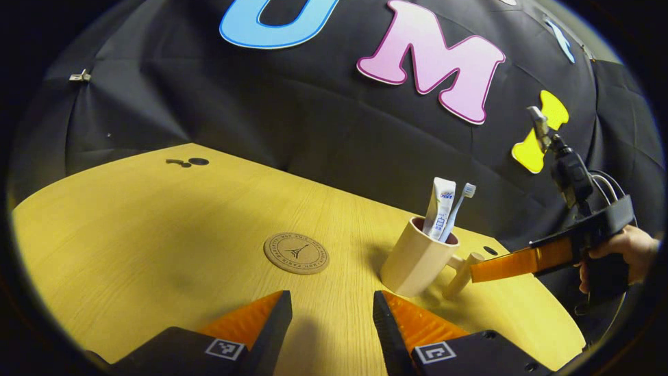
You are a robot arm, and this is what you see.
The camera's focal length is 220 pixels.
camera range to pixel (407, 169) - 21.6 inches
pixel (496, 174) depth from viewpoint - 20.5 inches
camera-to-pixel (273, 64) distance - 16.7 inches
estimated depth of pixel (342, 283) - 10.0 inches
Distance (pixel (227, 311), pixel (407, 169)) - 20.7 inches
estimated depth of pixel (444, 219) - 9.7 inches
